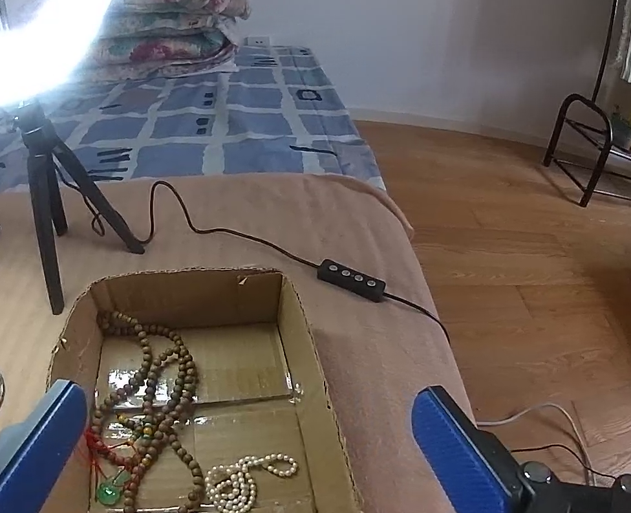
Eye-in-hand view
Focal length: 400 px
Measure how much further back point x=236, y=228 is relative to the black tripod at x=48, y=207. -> 14.5cm
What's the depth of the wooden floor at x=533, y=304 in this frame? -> 89.4cm
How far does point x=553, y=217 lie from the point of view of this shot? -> 123.9cm
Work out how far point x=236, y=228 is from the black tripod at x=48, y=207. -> 21.2cm
